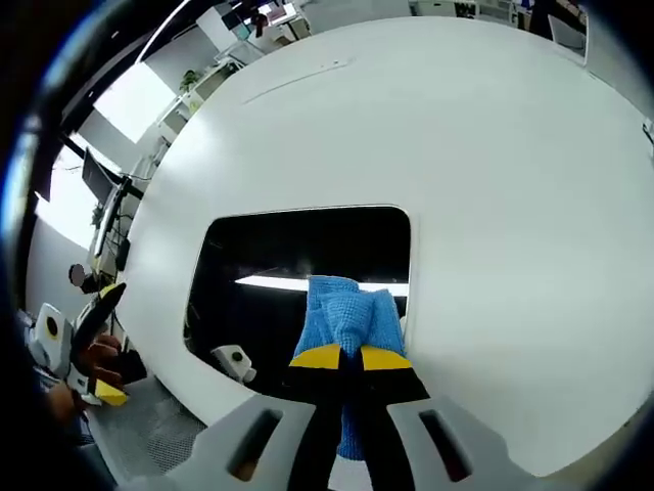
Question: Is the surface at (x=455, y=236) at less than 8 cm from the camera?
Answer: no

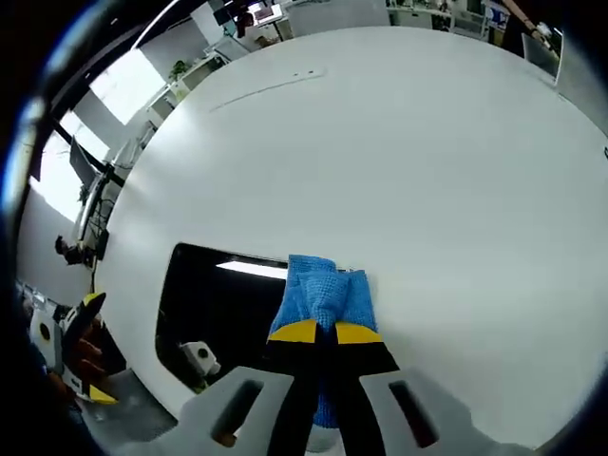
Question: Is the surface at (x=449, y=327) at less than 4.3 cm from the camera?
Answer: no

